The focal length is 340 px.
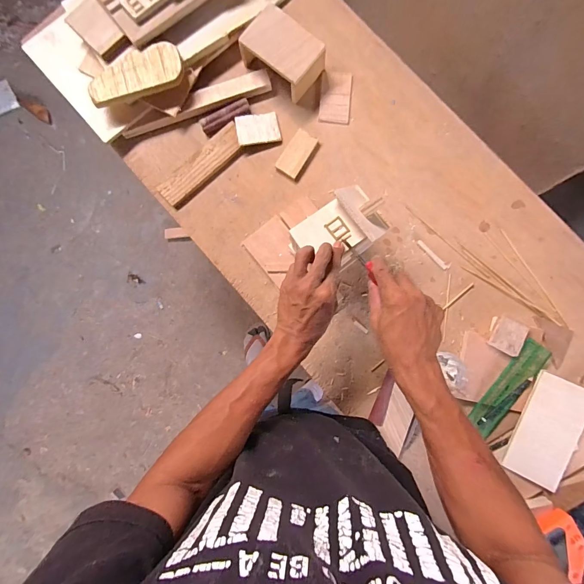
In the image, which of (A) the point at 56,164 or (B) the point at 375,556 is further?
(A) the point at 56,164

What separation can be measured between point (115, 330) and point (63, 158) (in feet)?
2.644

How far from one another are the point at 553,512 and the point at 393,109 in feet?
2.485

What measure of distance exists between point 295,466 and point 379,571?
150 mm

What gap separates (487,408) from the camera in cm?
58.5

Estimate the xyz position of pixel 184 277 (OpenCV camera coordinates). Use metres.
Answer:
(-0.460, -0.064, 1.448)

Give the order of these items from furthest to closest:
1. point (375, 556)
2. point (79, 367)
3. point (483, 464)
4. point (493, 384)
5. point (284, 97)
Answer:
point (79, 367), point (284, 97), point (493, 384), point (483, 464), point (375, 556)

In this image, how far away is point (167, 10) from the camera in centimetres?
61.3

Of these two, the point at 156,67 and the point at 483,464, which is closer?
the point at 483,464

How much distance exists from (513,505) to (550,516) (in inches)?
13.09

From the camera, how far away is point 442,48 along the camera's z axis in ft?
2.970

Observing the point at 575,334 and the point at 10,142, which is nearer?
the point at 575,334

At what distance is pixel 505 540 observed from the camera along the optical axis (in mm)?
338

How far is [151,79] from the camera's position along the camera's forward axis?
2.007 feet

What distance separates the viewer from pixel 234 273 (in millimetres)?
632

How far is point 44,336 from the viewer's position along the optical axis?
1.408 meters

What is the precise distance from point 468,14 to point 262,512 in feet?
3.614

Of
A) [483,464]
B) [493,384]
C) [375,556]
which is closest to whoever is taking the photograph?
[375,556]

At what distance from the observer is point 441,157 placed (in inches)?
24.63

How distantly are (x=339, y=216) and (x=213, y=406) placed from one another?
30.3cm

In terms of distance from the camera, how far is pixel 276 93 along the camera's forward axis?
654 millimetres

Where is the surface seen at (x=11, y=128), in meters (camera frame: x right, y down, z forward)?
(-1.274, -0.744, 1.537)

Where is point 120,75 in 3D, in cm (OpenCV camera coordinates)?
(-31.2, -39.3, 61.4)
